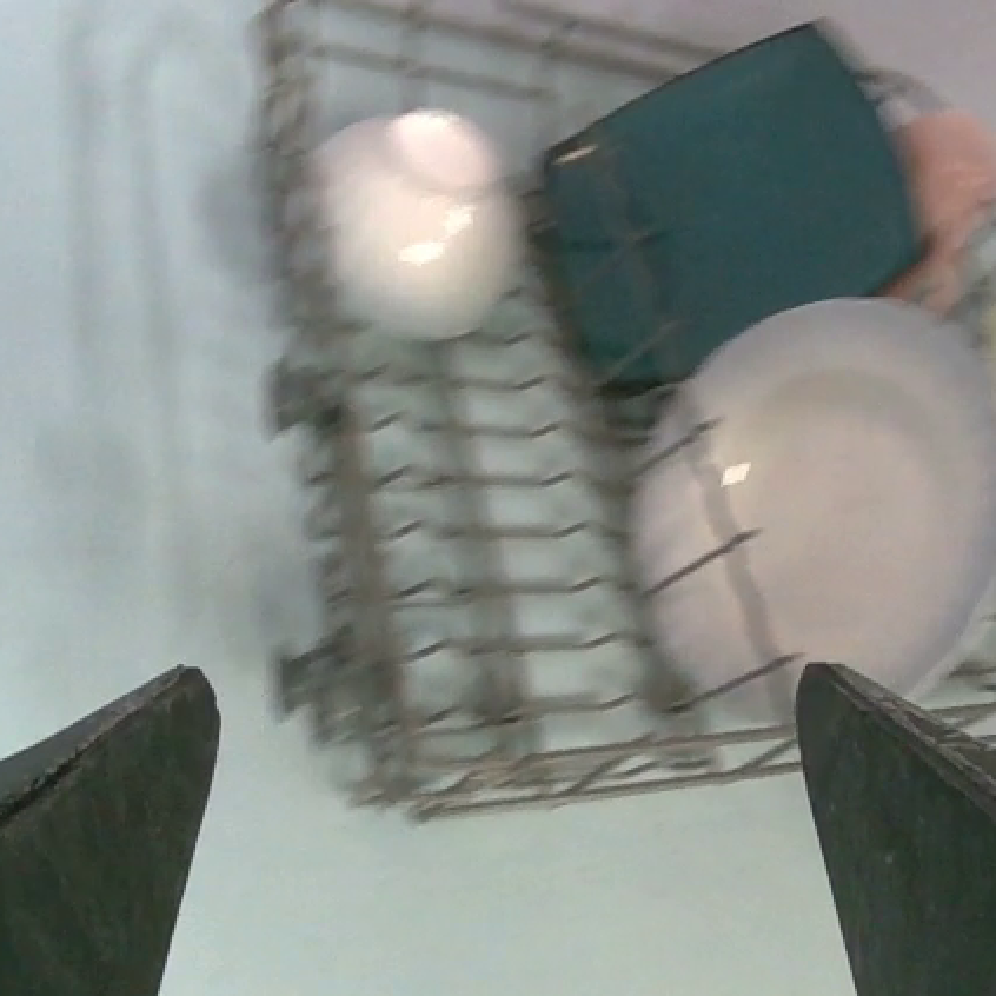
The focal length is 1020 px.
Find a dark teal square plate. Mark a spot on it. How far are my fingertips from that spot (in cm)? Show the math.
Where the fingertips would meet: at (497, 688), depth: about 14.9 cm
Dark teal square plate: at (731, 217), depth: about 51.8 cm
Forward = object depth - fingertip depth = 51.8 - 14.9 = 36.9 cm
Right of the fingertips: about 11.4 cm
Down from the fingertips: about -19.7 cm
Total distance = sqrt(forward^2 + right^2 + down^2) = sqrt(36.9^2 + 11.4^2 + (-19.7)^2) = 43.4 cm
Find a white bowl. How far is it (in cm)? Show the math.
Location: (420, 201)
Edges: (402, 116), (444, 338)
Size in pixels = sqrt((444 - 402)^2 + (338 - 116)^2) = 226 px
Real size: about 10.2 cm
Depth = focal length * real size / size in pixels = 1020 * 10.2 / 226 = 46.0 cm
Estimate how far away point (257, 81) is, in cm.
56.2
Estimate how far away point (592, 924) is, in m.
0.407
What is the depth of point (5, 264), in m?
0.449
